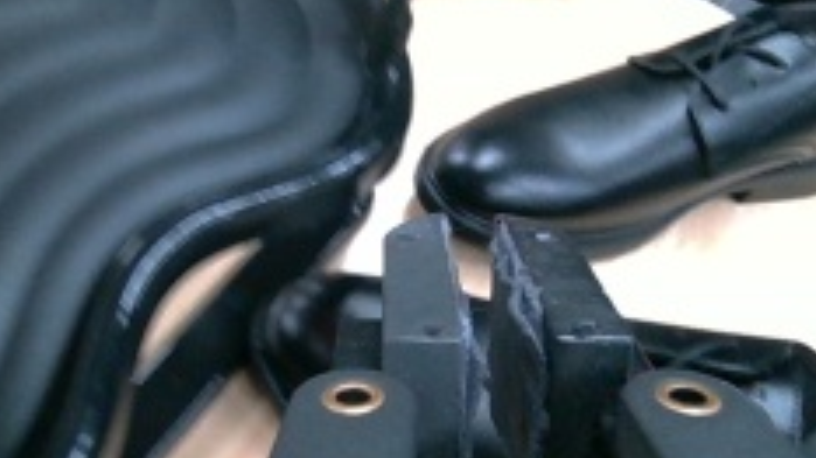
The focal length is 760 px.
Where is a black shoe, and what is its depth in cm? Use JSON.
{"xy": [737, 117], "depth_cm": 35.9}
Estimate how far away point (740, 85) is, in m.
0.358
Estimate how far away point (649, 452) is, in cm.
6.6
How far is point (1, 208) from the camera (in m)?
0.222
